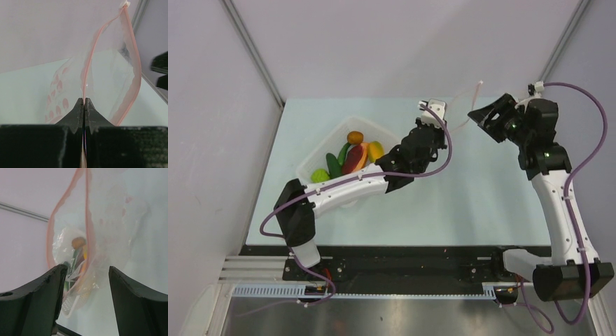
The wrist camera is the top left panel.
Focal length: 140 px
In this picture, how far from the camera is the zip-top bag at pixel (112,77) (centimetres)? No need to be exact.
59

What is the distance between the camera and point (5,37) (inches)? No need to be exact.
19

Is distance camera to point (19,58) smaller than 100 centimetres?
yep

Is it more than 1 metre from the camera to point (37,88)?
nope

